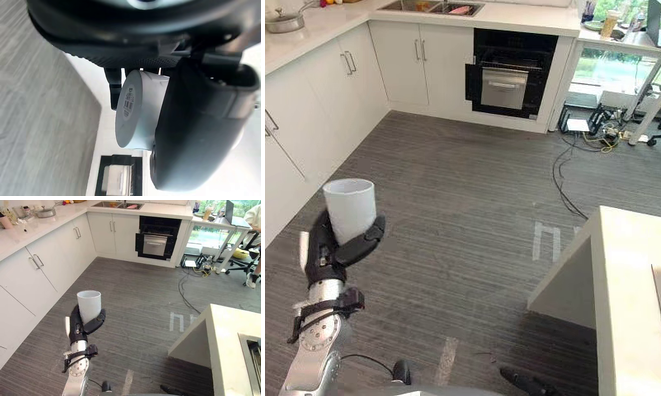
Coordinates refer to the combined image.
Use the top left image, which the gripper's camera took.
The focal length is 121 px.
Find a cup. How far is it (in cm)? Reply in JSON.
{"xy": [139, 114], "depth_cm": 7.5}
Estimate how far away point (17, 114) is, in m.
0.830
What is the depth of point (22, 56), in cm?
89.3
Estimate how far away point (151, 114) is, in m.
0.075
